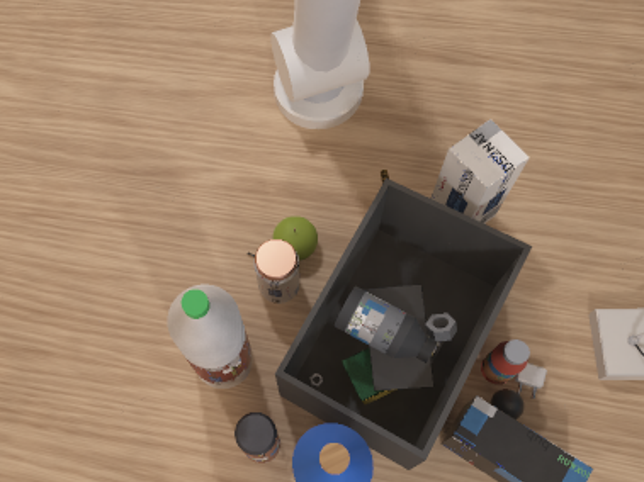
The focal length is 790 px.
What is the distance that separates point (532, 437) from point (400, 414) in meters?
0.18

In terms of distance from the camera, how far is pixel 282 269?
1069 mm

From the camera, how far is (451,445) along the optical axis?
1.08 metres

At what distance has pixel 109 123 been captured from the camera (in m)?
1.28

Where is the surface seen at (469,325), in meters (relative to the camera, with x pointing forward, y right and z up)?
(1.173, 0.207, -0.120)

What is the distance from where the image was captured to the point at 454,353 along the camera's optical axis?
115.9cm

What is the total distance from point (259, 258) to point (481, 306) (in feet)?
1.11

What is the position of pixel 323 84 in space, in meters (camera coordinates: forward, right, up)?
(1.180, 0.001, 0.234)

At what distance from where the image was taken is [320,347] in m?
1.16

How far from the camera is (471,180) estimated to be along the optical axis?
1.05 metres

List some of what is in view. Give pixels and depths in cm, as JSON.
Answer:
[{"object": "bottle", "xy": [211, 335], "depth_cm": 89.7}, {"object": "box", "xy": [517, 457], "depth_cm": 102.5}, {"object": "jar", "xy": [277, 270], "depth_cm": 106.8}]

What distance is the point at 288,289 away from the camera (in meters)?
1.12

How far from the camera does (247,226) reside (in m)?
1.22
